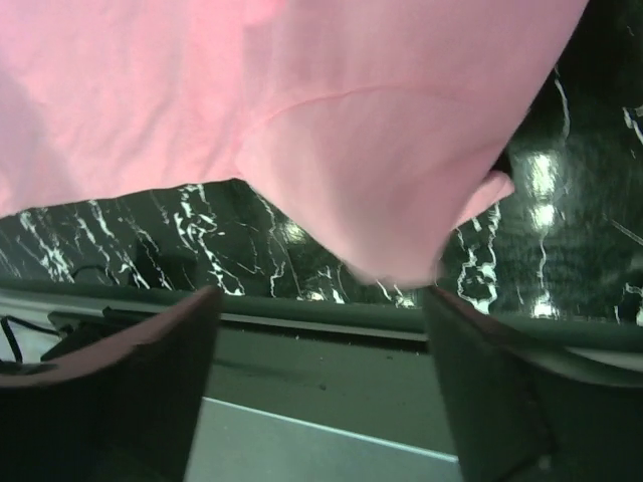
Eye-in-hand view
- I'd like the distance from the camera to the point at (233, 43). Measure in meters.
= 0.230
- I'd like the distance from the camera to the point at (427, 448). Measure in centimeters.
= 35.4
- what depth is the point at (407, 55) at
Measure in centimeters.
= 19.1
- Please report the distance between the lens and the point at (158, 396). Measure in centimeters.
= 9.6
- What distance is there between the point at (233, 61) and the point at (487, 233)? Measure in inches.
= 7.2
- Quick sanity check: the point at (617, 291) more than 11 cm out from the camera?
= yes
